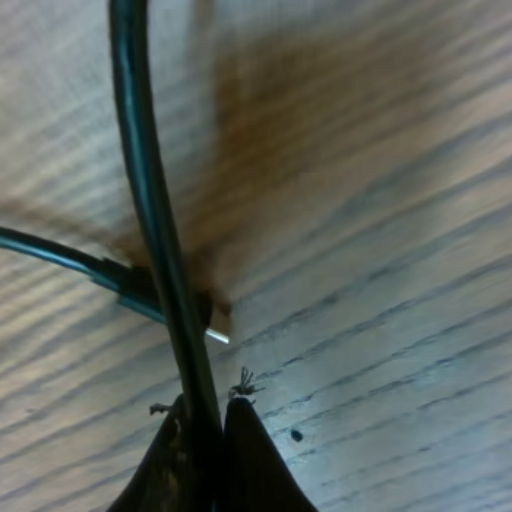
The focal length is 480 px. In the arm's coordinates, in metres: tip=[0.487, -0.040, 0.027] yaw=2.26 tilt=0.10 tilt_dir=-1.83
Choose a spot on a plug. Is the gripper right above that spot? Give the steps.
Plug: at (142, 294)
Going straight down, the gripper lands at: (230, 338)
Error right in the image ≈ -0.022 m
Error up in the image ≈ 0.013 m
Image right, in the arm's axes = (cos(yaw), sin(yaw)) = (cos(2.26), sin(2.26)) = (-0.636, 0.772)
Image up, in the arm's axes = (-sin(yaw), cos(yaw)) = (-0.772, -0.636)
Move = error right × image right + error up × image up = -0.022 × (-0.636, 0.772) + 0.013 × (-0.772, -0.636) = (0.004, -0.025) m
New position = tip + move = (0.487, -0.040) + (0.004, -0.025) = (0.491, -0.065) m
Length of the move = √(0.004² + (-0.025)²) = 0.025 m
Lined up (within 0.02 m)? 0.025 ≥ 0.02, so no
